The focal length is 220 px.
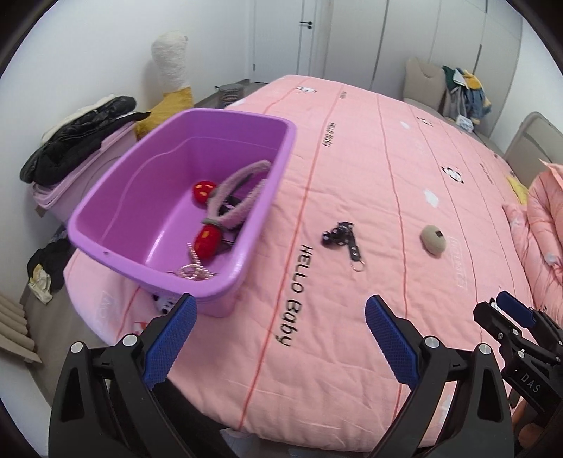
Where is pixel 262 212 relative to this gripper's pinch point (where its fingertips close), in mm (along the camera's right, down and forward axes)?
(-20, -58, 90)

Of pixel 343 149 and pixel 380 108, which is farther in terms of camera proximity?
pixel 380 108

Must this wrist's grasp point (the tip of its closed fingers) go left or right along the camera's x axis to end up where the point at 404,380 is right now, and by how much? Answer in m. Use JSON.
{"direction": "right", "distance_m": 0.048}

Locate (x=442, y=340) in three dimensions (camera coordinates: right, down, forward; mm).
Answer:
(322, 210, 306)

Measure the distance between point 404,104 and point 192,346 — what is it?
67.32 inches

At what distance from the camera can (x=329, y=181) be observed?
1.772 ft

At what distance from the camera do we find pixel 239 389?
0.846 ft

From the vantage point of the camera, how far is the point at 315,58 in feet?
6.705

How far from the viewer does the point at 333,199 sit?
1.652ft

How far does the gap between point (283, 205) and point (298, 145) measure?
0.878ft

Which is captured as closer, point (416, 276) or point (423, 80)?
point (416, 276)

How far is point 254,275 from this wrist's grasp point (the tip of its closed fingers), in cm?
25.4

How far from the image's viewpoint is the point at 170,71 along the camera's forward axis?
41.95 inches

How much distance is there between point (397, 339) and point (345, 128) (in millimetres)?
842

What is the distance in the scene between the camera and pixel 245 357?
28.8 centimetres

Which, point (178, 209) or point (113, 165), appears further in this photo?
point (178, 209)

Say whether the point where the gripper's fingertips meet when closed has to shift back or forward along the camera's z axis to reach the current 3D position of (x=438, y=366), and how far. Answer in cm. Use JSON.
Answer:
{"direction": "back", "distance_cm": 8.0}

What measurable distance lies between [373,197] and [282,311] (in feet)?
1.226

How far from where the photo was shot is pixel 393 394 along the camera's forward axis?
0.830 ft

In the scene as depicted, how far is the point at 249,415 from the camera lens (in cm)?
23.8

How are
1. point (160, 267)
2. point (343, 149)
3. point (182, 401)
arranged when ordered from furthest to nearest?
point (343, 149)
point (160, 267)
point (182, 401)

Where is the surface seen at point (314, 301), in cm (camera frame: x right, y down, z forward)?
(5.5, 11.3, 35.8)

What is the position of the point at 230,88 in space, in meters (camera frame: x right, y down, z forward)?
(-0.494, -1.409, 1.673)

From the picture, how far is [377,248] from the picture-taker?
0.432 metres

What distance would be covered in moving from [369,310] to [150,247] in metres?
0.405

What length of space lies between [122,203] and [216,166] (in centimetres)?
24.6

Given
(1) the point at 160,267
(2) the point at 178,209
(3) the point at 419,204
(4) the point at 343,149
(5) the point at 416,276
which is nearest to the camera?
(1) the point at 160,267
